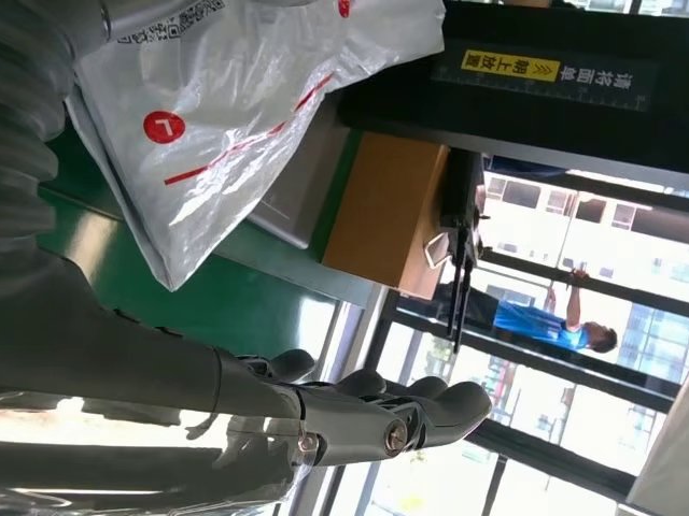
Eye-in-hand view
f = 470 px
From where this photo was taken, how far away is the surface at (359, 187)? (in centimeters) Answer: roughly 63.8 cm
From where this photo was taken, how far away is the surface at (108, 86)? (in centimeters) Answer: roughly 22.1 cm
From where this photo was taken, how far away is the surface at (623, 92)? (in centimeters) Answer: roughly 41.2 cm
